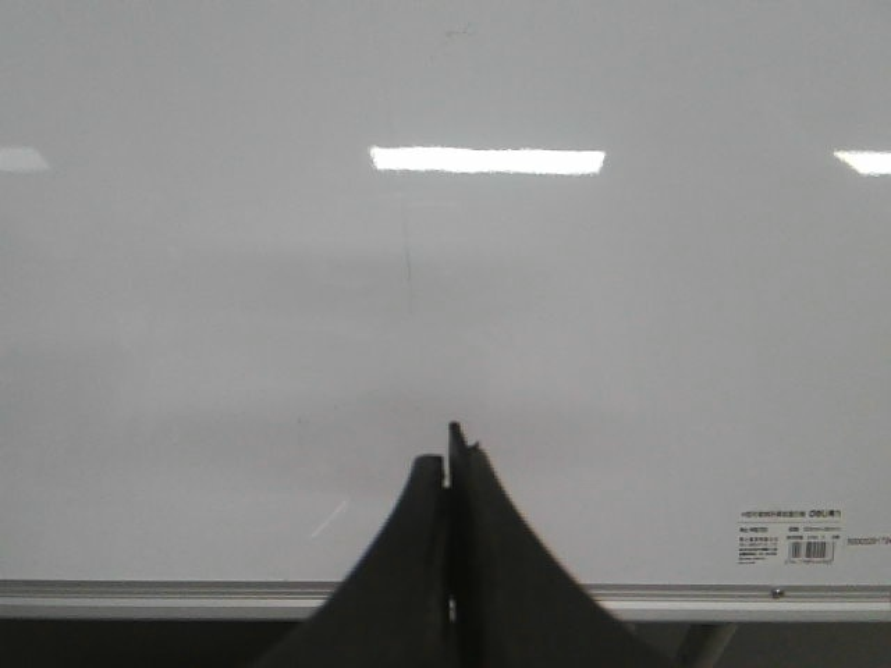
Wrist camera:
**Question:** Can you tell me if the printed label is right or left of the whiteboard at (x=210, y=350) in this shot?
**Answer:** Right.

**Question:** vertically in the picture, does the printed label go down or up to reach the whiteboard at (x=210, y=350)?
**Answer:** Up.

